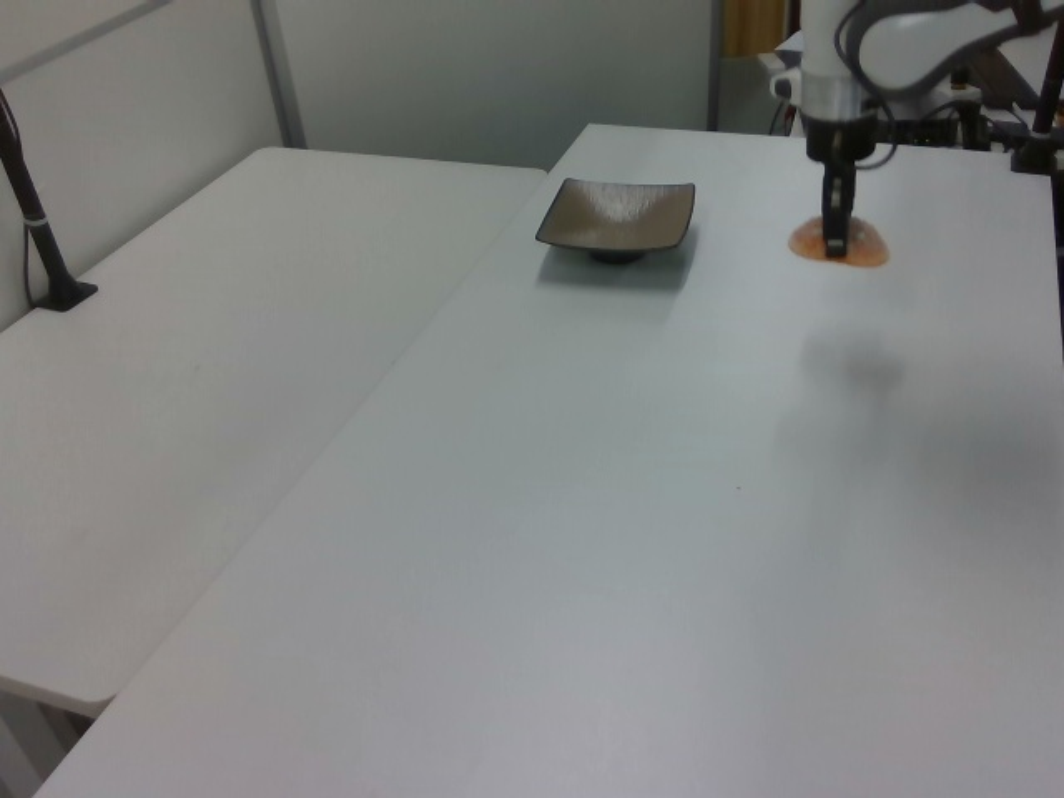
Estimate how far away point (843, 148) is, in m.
1.106
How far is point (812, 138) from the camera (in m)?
1.123
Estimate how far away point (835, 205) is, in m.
1.120
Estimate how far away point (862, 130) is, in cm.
109.7
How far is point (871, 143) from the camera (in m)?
1.116
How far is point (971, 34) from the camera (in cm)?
89.6
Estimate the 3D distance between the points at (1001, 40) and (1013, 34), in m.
0.010
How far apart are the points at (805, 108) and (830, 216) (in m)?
0.122
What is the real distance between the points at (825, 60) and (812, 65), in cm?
1.7
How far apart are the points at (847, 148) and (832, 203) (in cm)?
6.0
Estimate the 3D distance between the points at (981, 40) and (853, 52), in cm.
11.2
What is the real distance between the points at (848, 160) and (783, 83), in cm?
11.5
